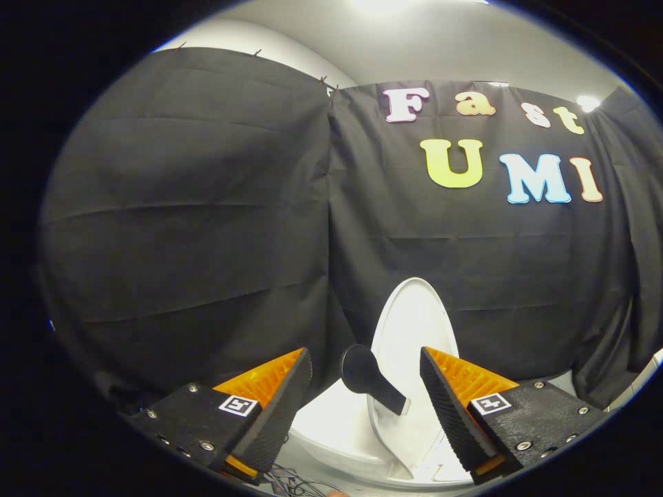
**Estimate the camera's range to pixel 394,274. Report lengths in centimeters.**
Roughly 103.9 centimeters

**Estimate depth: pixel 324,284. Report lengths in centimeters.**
Roughly 105.3 centimeters

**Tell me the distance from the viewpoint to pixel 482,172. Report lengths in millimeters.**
Roughly 892 millimeters

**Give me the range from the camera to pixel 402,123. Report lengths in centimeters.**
Roughly 105.7 centimeters

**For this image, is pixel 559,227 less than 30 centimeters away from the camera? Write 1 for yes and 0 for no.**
0

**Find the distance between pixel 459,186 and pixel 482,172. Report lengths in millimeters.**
Roughly 159 millimeters

